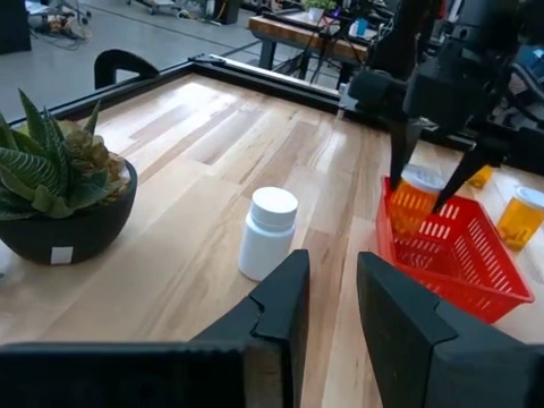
Looking at this photo, is pixel x=525, y=141 farther from the camera than the orange pill bottle located at x=411, y=209?
No

Compare the depth of pixel x=183, y=42 and pixel x=459, y=226. Which is farther?
Pixel x=183, y=42

how far away is pixel x=384, y=77 from the camera in this shot
323 mm

Pixel x=163, y=154 vs pixel x=509, y=332: is the first one farther from the camera?
Yes

Depth to pixel x=129, y=180, please.
290 mm

